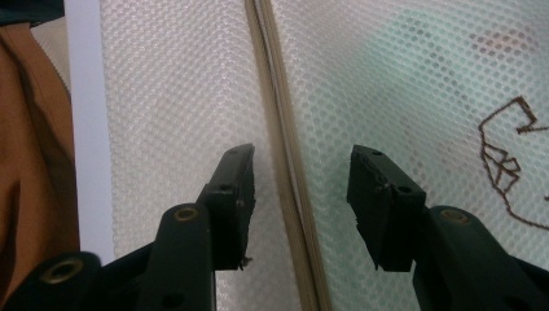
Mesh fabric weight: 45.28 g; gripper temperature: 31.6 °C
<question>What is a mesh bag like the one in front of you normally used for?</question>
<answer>Holding clothes in the wash.</answer>
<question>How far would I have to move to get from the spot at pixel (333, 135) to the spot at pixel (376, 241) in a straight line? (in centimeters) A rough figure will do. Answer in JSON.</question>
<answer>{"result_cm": 6}</answer>
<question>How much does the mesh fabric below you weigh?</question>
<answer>45.28 g</answer>
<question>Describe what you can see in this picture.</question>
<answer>Two black gripper fingers are held over white mesh fabric with a beige zipper-like strip running down it and brown stitching on the right, while brown cloth lies at the left edge.</answer>
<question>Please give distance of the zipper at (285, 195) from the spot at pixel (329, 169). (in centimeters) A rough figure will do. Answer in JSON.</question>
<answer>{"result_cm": 2}</answer>
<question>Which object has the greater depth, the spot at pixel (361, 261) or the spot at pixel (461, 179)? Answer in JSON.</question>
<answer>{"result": "spot at pixel (461, 179)"}</answer>
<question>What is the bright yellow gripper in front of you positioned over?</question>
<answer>The gripper is black, not yellow; it's over white mesh fabric.</answer>
